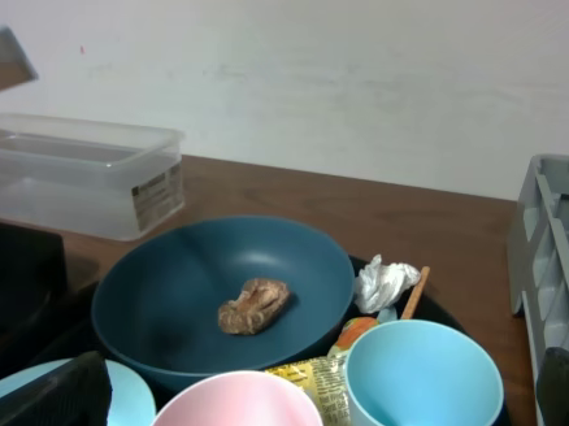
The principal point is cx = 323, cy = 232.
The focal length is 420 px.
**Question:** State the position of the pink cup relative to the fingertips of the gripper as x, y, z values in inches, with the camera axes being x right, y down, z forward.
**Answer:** -1.6, 2.4, 4.6

